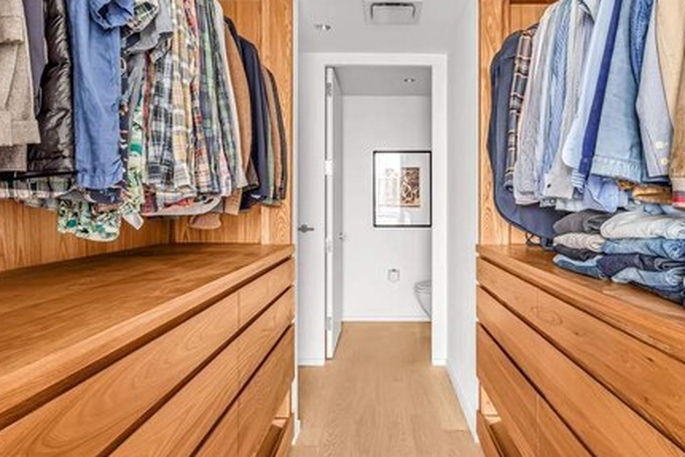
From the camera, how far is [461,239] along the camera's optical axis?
273cm

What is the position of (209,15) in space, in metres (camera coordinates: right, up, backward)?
(-0.39, 0.63, -1.63)

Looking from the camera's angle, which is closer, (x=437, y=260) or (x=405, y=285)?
(x=437, y=260)

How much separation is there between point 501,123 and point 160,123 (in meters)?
1.25

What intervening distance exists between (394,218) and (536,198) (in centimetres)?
305

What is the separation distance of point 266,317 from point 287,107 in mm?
1000

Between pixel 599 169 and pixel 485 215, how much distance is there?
1280 millimetres

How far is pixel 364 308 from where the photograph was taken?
4661 millimetres

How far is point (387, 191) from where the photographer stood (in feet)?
15.2

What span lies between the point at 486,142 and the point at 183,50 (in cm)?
135

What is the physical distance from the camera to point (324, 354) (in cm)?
348

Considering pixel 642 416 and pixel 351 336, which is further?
pixel 351 336

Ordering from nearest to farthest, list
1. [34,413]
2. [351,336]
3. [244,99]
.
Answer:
1. [34,413]
2. [244,99]
3. [351,336]

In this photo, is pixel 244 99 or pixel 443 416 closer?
pixel 244 99

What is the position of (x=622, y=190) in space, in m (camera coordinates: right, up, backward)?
(0.61, 0.08, -1.12)

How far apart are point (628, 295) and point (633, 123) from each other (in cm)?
33

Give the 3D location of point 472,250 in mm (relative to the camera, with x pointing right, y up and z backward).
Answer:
(607, -103, -2473)

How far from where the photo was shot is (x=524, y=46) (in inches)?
71.7

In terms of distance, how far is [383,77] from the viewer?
3.90 meters

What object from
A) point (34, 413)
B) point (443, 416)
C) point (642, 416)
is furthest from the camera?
point (443, 416)

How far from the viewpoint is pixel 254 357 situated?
1.63 metres

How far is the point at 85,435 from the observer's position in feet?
2.54

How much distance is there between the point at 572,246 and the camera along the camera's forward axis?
148 cm
